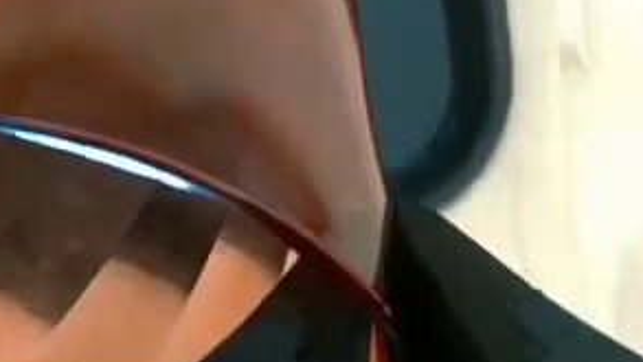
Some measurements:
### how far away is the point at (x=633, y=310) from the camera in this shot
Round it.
Around 35 cm.

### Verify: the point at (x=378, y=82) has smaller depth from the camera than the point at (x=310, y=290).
No.

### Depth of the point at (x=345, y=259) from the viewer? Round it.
Around 8 cm.

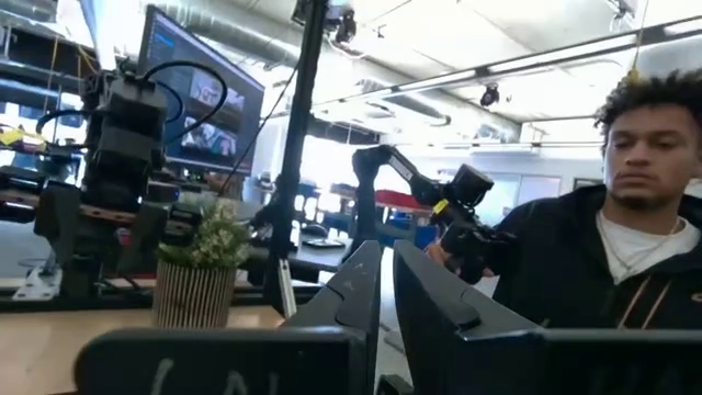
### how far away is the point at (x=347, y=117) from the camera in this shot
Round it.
Around 534 cm.

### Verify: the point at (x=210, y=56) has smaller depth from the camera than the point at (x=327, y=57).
Yes.

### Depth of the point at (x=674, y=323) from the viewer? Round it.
Around 54 cm.

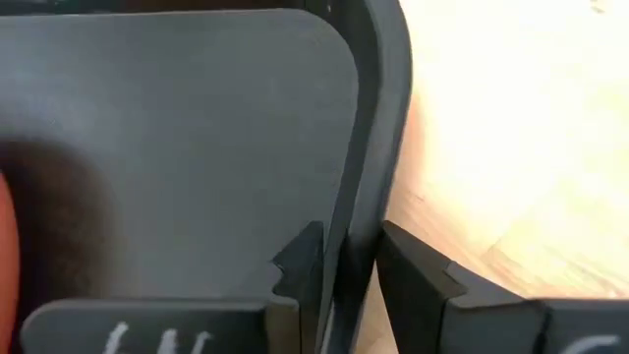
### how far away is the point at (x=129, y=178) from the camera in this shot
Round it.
Around 15 cm.

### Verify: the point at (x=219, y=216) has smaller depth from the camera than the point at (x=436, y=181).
No.

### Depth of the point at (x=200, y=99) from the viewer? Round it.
Around 15 cm.

